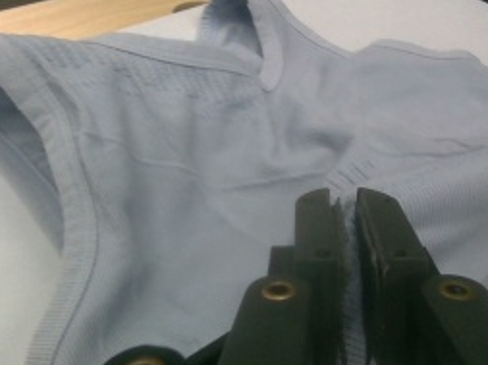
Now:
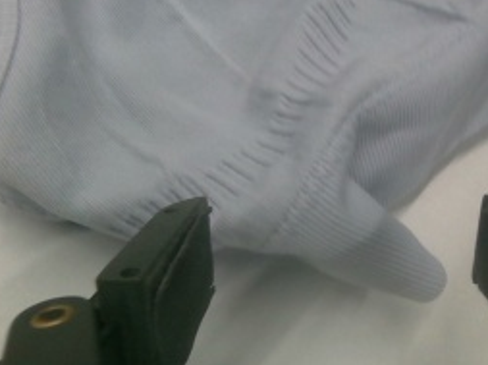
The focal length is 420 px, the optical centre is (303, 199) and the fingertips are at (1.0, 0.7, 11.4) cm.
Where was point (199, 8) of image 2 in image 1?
[242, 208]
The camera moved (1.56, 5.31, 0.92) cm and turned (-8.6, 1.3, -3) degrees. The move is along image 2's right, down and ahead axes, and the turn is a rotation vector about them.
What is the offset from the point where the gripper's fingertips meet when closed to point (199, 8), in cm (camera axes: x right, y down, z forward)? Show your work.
Match in image 1: (242, 208)
Lens distortion: small
Without the rotation = (242, 208) rotated by (8.6, -1.3, 3) degrees = (233, 141)
Disparity in y = 141 - 8 = 133 px
Pixels from centre = 141 - 199 = -58 px
Depth = (focal length * move down - pixels from centre * move ahead) / disparity = (420 * 5.31 - (-58) * 0.92) / 133 = (2230.2 - (-53.36)) / 133 = 2283.56 / 133 = 17.2 cm
Right of the camera = (x - centre x) * depth / focal length = (199 - 303) * 17.2 / 420 = -4.3 cm
Down from the camera = (y - centre y) * depth / focal length = (8 - 199) * 17.2 / 420 = -7.8 cm
From the fingertips = (right, down, depth) - fingertips = (-4.3, -7.8, 17.2) - (1.0, 0.7, 11.4) = (-5.3, -8.5, 5.8) cm
Would closing now pinch that exact spot? no
